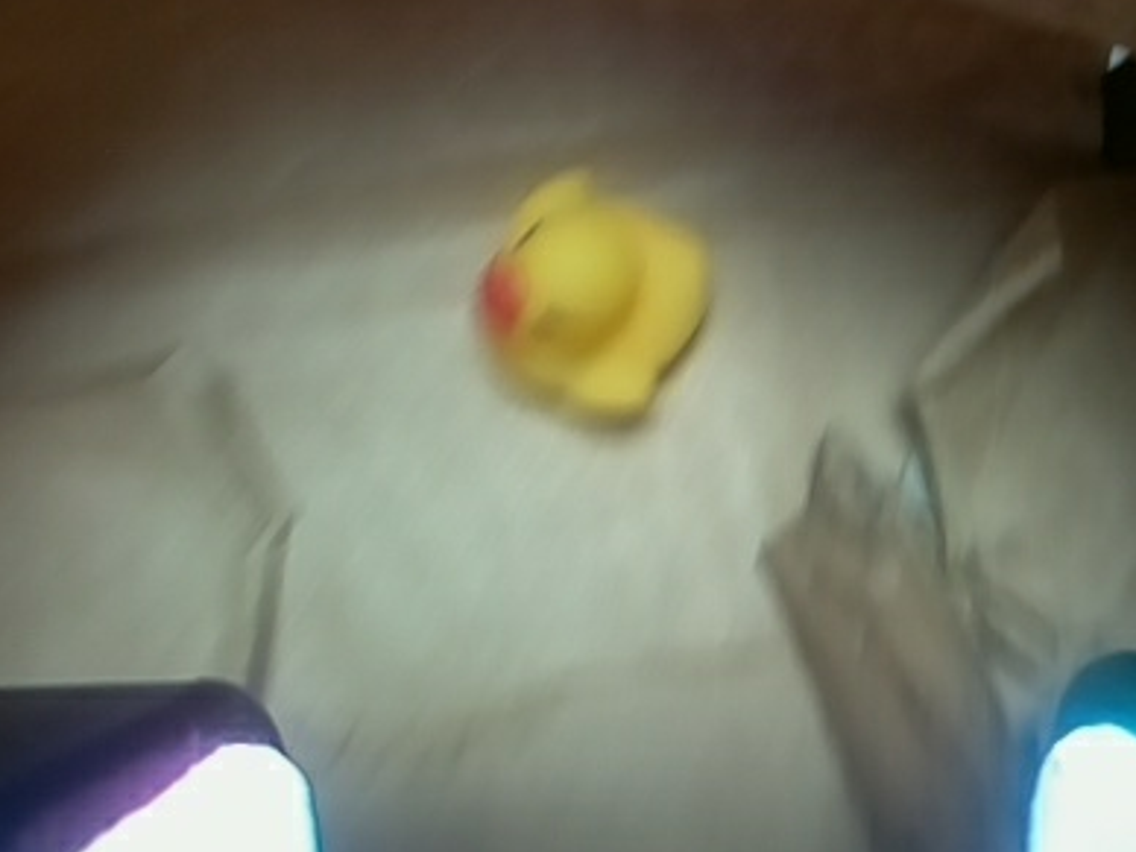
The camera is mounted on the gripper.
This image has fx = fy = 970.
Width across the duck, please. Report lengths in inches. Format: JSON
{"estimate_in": 1.2}
